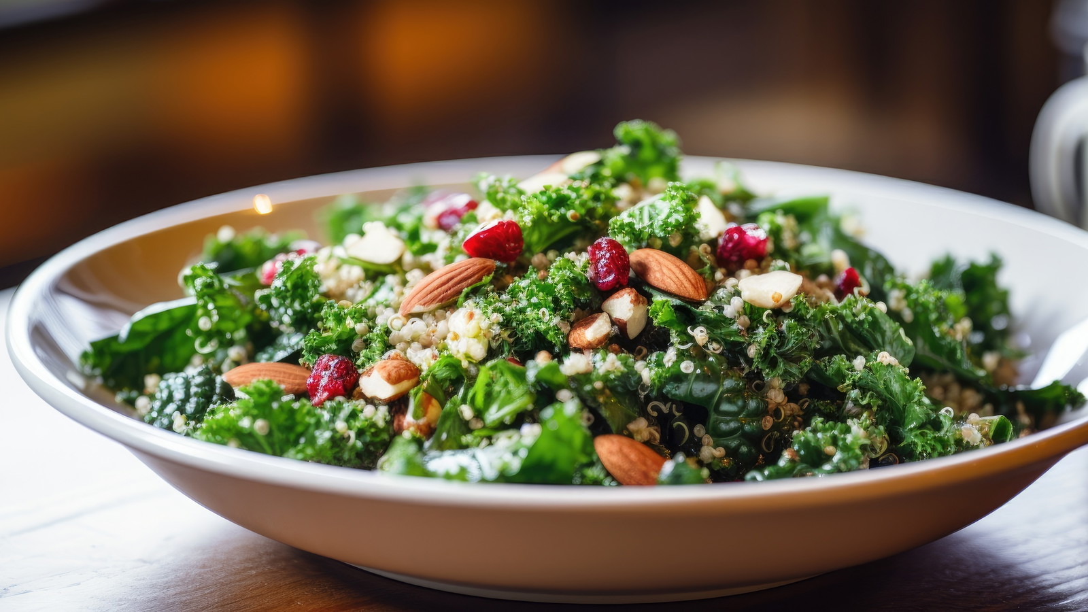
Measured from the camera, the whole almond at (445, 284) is 26.2 centimeters away.
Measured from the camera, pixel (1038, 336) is 32.2 centimeters away.
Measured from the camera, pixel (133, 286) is 34.1 centimeters away.
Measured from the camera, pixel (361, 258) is 28.7 centimeters away.
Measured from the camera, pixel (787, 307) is 26.1 centimeters away.
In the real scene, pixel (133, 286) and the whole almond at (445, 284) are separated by 12.0 centimeters, point to point.
